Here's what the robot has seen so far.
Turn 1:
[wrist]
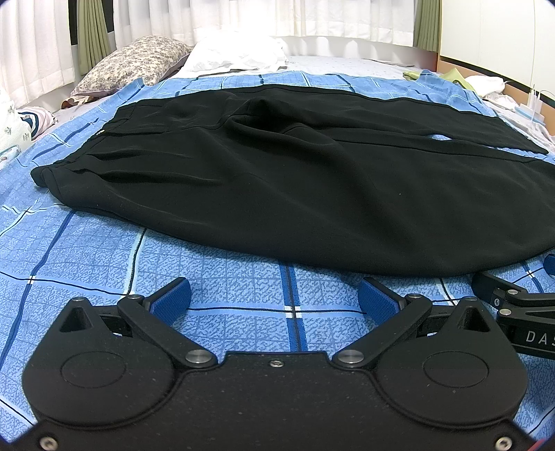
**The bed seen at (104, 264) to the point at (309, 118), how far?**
About 0.287 meters

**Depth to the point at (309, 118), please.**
About 0.321 meters

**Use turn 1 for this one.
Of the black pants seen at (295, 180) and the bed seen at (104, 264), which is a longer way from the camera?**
The black pants

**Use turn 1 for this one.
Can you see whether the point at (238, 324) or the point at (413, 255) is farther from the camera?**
The point at (413, 255)

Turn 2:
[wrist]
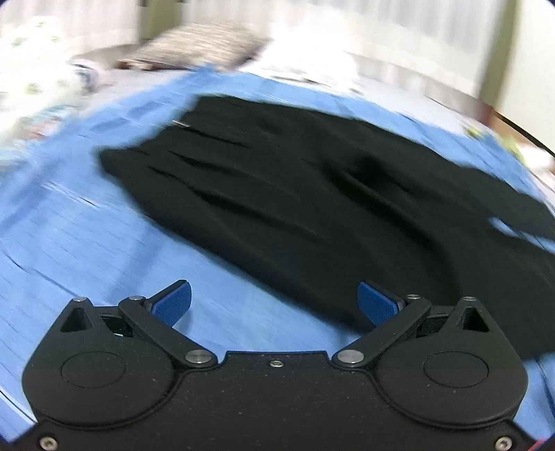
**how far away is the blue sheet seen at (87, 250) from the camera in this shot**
About 0.180 meters

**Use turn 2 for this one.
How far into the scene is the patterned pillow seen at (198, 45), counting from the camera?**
About 0.840 meters

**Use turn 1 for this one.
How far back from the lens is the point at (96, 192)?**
About 0.205 meters

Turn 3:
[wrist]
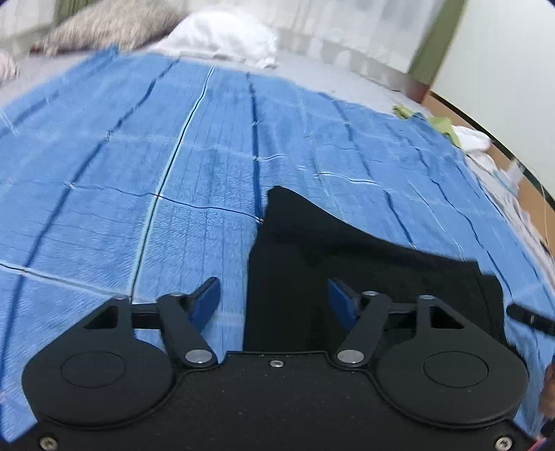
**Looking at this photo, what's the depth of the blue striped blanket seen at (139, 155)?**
About 0.276 meters

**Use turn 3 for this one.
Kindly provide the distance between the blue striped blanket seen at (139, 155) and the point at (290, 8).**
About 1.404 meters

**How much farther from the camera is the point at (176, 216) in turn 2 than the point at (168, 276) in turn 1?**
0.054 meters

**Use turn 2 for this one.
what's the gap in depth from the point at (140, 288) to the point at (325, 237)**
About 0.063 meters

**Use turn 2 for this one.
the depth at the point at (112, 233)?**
About 0.201 meters

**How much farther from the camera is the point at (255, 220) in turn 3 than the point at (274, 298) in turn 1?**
0.114 meters

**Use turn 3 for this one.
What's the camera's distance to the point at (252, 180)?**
About 0.300 meters

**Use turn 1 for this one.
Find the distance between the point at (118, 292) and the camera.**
About 0.140 meters

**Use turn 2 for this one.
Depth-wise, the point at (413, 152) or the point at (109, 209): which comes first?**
The point at (109, 209)

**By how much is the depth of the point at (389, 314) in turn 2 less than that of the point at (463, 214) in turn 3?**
0.315 meters

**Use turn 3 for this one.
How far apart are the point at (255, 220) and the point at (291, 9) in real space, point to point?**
About 1.459 meters

